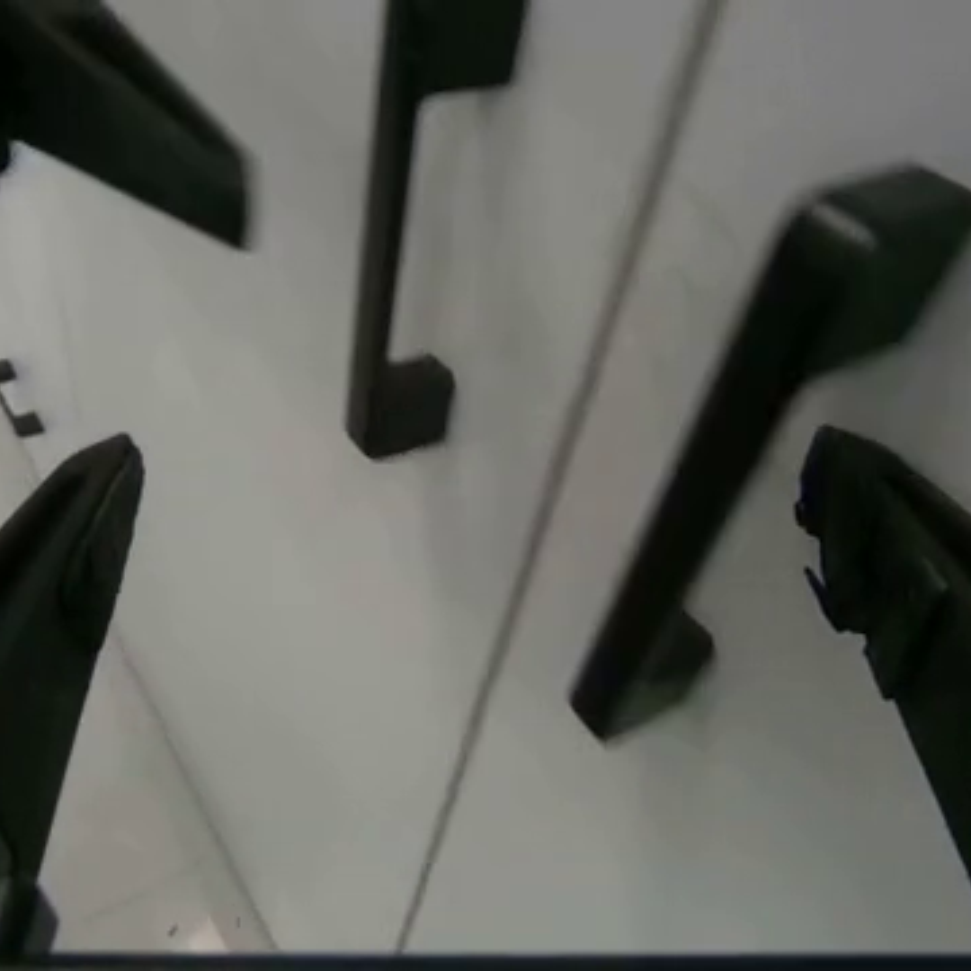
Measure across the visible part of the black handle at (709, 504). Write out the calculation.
Physical size ≈ 8.4 cm
Edge pixels: (579, 715), (916, 169)
Apparent size = √((916 − 579)² + (715 − 169)²) = 642 px
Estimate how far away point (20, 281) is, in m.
0.637
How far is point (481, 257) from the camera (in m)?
0.159
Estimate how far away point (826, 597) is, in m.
0.108
